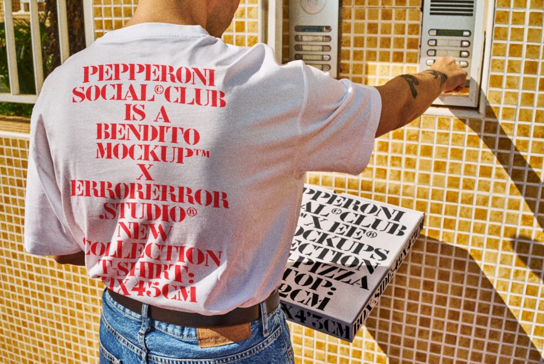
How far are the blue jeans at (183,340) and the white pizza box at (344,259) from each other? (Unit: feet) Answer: 1.5
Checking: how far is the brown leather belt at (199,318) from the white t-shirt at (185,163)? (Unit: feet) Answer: 1.0
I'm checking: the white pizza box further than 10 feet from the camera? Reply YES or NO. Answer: NO
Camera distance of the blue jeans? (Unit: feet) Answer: 4.5
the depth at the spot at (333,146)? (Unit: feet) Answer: 4.3
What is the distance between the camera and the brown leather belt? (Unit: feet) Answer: 4.5
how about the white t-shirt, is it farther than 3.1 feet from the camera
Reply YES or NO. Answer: YES
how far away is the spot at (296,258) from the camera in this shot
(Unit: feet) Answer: 5.6
